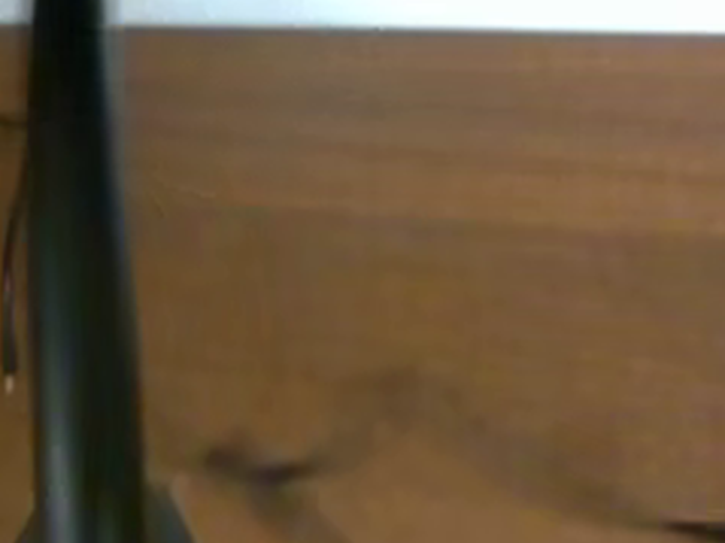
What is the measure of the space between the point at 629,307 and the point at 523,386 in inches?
3.07

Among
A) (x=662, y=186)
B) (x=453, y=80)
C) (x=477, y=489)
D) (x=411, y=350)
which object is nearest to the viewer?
(x=477, y=489)

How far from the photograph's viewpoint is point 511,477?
0.58m

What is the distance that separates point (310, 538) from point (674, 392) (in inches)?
8.40

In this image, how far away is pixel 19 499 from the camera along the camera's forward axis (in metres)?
0.58

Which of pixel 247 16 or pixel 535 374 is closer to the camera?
pixel 535 374

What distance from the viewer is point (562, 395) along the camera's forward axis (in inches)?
23.47

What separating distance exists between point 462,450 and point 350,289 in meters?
0.12

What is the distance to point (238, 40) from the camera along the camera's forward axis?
0.72 metres

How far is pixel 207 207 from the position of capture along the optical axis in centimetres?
66.2

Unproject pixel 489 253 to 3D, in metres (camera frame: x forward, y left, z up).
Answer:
(0.637, -0.074, 0.012)

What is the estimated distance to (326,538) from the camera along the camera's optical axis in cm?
56.4

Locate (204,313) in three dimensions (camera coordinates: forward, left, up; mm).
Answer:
(627, 100, -27)

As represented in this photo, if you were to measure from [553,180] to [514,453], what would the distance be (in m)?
0.18

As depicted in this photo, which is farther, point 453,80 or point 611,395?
point 453,80

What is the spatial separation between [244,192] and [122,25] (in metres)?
0.19

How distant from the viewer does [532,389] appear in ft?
1.96

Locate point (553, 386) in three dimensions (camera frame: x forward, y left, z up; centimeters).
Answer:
(59.9, -10.2, -6.3)

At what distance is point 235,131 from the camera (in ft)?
2.25

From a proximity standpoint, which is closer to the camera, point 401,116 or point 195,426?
point 195,426

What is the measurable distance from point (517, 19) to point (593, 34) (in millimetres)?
50

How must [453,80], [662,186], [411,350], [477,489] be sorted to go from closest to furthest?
1. [477,489]
2. [411,350]
3. [662,186]
4. [453,80]

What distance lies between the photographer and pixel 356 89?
69.6 centimetres
